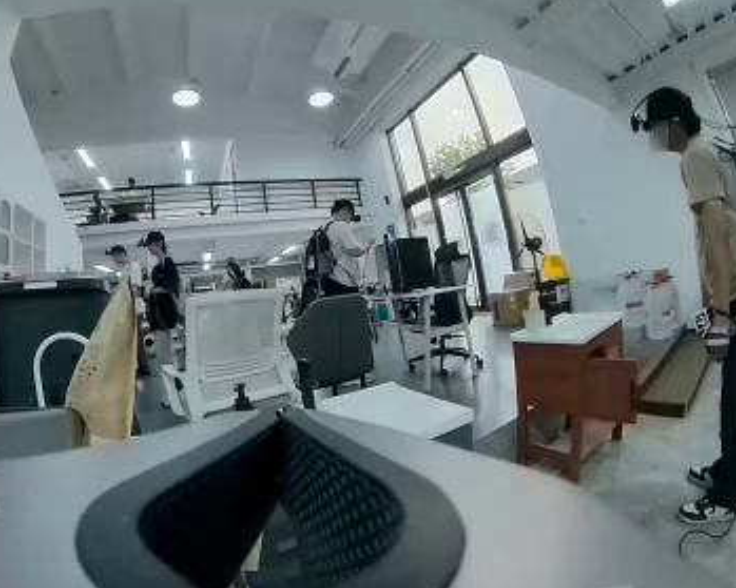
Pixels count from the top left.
How much extra distance from the camera does point (479, 241) have compared with point (532, 228), in centimetres? A rough figure will do. Write numbers in words. ninety-seven centimetres
Nearer to camera: point (66, 108), or point (500, 11)? point (500, 11)
What's the distance from my viewpoint to point (540, 194), in centimetres? A rough figure will do. Write numbers in words. four hundred forty-five centimetres
Could you figure out which of point (534, 277) and point (262, 386) is farther away? point (534, 277)
I'd like to know the distance between point (534, 277) and point (262, 386). [centimetres] A rough figure will do. Write numbers in words. four hundred six centimetres
Find the distance between point (532, 228) and point (479, 241). [centimetres] A rough figure will do. Write numbers in words. one hundred eight centimetres
